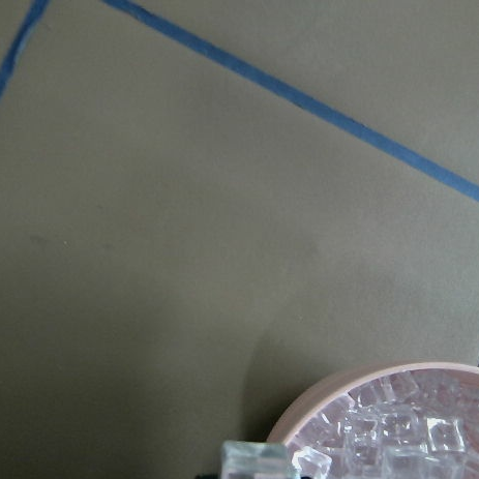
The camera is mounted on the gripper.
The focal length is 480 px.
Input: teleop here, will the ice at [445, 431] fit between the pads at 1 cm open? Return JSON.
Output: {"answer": false}
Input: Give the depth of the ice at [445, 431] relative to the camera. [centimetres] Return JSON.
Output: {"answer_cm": 29.9}
